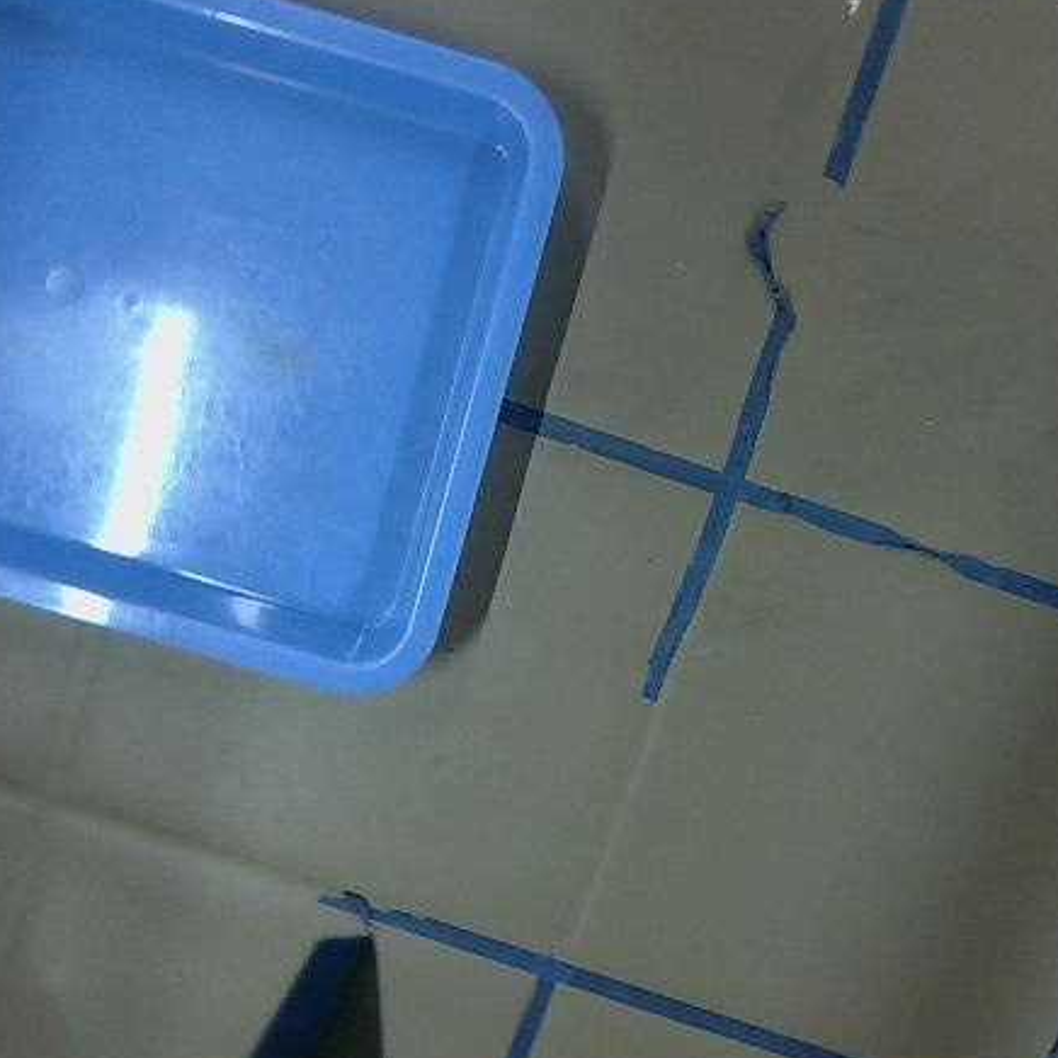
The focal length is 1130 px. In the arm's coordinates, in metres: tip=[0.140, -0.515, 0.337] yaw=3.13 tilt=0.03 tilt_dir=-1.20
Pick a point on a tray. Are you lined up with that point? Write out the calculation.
Tray: pixel (200, 236)
Spot straight below the gripper: (671, 616)
Offset right in the image: about -0.197 m
Offset up in the image: about 0.170 m
Image right, in the arm's axes = (cos(yaw), sin(yaw)) = (cos(3.13), sin(3.13)) = (-1.000, 0.012)
Image up, in the arm's axes = (-sin(yaw), cos(yaw)) = (-0.012, -1.000)
Move = offset right * image right + offset up * image up = -0.197 * (-1.000, 0.012) + 0.170 * (-0.012, -1.000) = (0.195, -0.172) m
Goal = tip + move = (0.140, -0.515) + (0.195, -0.172) = (0.335, -0.687) m
Length of the move = sqrt(0.195^2 + (-0.172)^2) = 0.260 m
Lined up (within 0.02 m)? 0.260 >= 0.02, so no
